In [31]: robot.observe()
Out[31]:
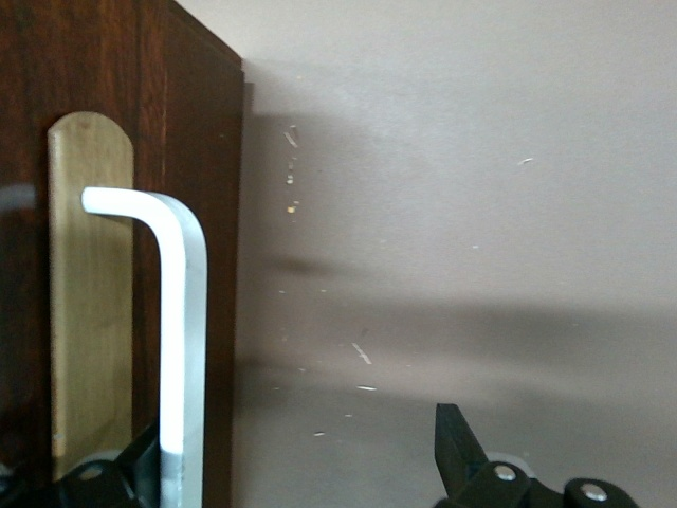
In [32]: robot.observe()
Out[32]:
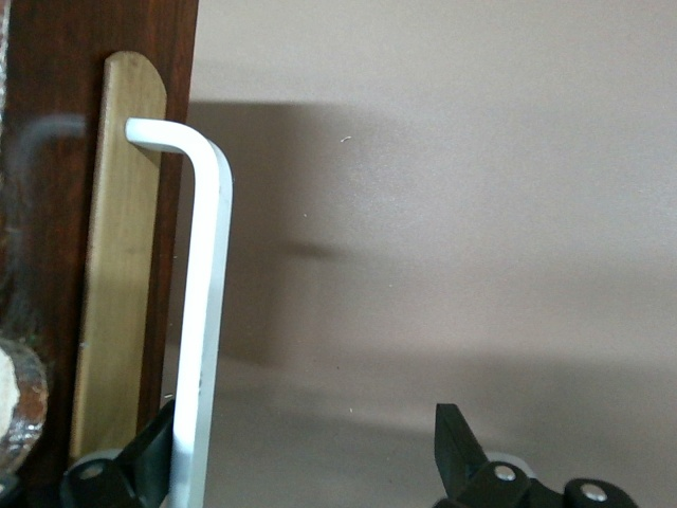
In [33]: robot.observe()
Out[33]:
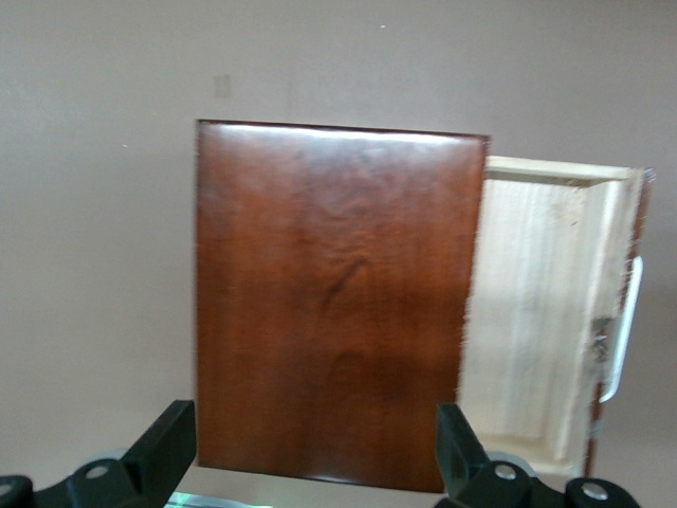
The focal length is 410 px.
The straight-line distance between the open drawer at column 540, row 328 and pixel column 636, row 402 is 26.4 centimeters.
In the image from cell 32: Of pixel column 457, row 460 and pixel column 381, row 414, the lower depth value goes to pixel column 457, row 460.
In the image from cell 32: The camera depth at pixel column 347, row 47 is 26.2 centimeters.
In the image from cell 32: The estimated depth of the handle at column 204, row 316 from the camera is 12.0 centimeters.
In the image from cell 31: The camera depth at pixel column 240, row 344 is 27.8 centimeters.
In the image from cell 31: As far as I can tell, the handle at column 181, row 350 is 11.3 centimeters from the camera.
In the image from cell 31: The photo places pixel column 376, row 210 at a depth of 25.0 centimeters.
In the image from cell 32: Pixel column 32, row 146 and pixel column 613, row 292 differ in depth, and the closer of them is pixel column 32, row 146.
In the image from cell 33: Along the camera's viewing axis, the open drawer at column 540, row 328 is 45.6 centimeters out.
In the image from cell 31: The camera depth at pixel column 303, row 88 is 25.3 centimeters.
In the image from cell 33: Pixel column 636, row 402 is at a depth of 57.8 centimeters.
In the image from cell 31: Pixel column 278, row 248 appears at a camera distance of 26.6 centimeters.
